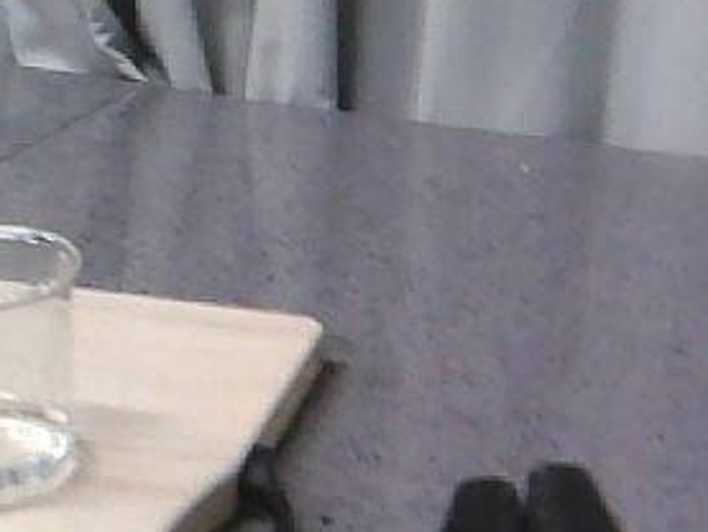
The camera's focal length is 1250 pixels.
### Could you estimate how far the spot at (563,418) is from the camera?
~42.1 cm.

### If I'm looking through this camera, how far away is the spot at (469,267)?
~53.8 cm.

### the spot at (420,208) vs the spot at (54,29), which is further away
The spot at (54,29).

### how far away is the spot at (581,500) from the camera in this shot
~10.6 cm.

